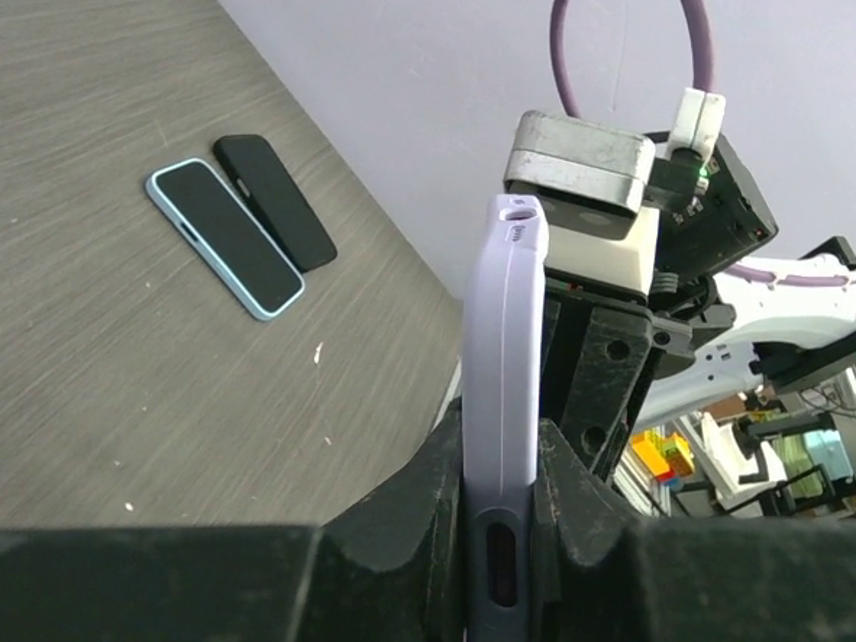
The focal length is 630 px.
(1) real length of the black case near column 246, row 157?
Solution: Around 6.0 in
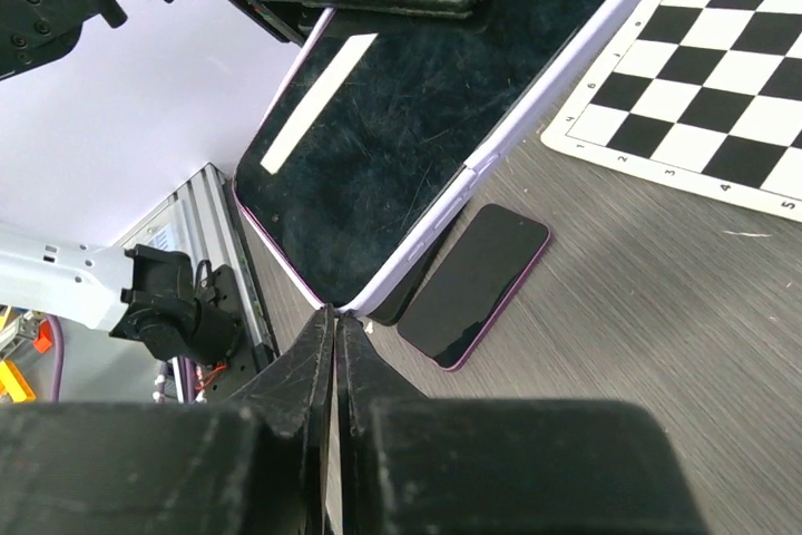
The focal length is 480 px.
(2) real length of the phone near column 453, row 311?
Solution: Around 5.7 in
